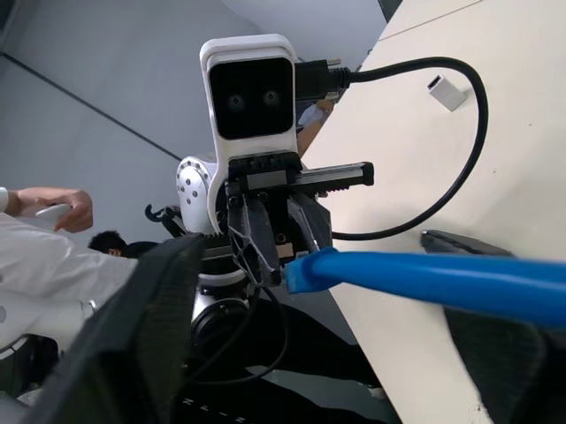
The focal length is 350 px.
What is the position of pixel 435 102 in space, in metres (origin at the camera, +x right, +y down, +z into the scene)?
(0.187, -0.131, 0.412)

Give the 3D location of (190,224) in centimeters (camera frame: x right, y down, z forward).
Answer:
(-7.4, 1.1, 29.6)

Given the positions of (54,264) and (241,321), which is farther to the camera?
(54,264)

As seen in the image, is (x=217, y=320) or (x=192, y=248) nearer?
(x=192, y=248)

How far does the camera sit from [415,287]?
0.188ft

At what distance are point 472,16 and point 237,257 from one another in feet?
1.467

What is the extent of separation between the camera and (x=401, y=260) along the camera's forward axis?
6.1 cm

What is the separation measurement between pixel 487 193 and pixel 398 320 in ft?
0.394

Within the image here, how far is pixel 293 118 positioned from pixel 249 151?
2.8cm

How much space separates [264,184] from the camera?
17.6 centimetres

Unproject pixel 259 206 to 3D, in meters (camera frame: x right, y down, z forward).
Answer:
(-0.009, -0.003, 0.166)

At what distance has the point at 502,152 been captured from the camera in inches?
10.66

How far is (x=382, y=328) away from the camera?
28.4 cm

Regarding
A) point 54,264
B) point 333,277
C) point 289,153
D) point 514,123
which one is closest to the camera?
point 333,277

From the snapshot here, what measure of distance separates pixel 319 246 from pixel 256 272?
32mm

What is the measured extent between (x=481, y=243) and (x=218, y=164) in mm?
131

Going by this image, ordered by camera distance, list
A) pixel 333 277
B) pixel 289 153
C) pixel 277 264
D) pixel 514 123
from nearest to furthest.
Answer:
pixel 333 277, pixel 277 264, pixel 289 153, pixel 514 123

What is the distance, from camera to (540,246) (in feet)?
0.705

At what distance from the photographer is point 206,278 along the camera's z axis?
0.965 ft

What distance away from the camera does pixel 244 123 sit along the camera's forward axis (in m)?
0.175

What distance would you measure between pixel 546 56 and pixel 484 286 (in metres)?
0.340

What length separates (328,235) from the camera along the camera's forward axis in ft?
0.458
